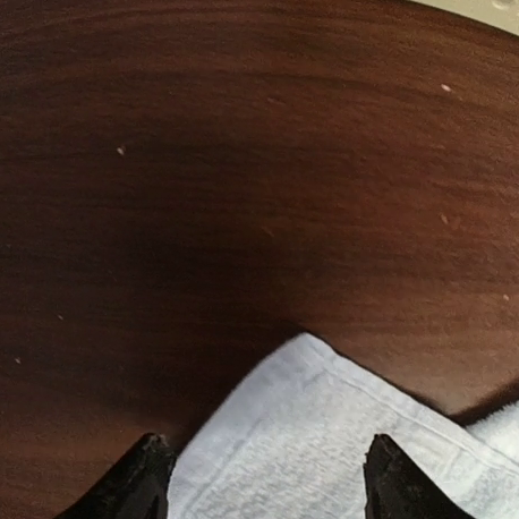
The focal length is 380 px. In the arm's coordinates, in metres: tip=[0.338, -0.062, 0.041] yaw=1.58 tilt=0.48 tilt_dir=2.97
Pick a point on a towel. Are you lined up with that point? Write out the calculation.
Towel: at (280, 451)
Going straight down, the gripper lands at: (256, 416)
Gap right in the picture ≈ 0.009 m
Gap up in the picture ≈ -0.014 m
Picture right, in the arm's axes = (cos(yaw), sin(yaw)) = (cos(1.58), sin(1.58)) = (-0.009, 1.000)
Picture up, in the arm's axes = (-sin(yaw), cos(yaw)) = (-1.000, -0.009)
Move = gap right * picture right + gap up * picture up = 0.009 * (-0.009, 1.000) + (-0.014) * (-1.000, -0.009) = (0.014, 0.009) m
Goal = tip + move = (0.338, -0.062) + (0.014, 0.009) = (0.352, -0.053) m
Distance to move = sqrt(0.014^2 + 0.009^2) = 0.017 m
Lined up (within 0.02 m)? 0.017 < 0.02, so yes
